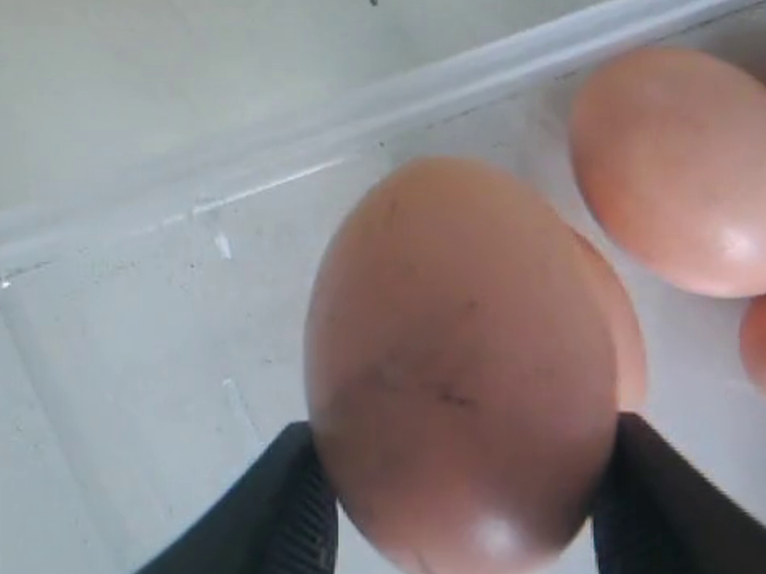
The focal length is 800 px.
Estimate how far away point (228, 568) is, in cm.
8.7
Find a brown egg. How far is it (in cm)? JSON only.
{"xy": [462, 363], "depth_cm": 9.9}
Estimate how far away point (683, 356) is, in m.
0.201
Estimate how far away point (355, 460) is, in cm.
10.3
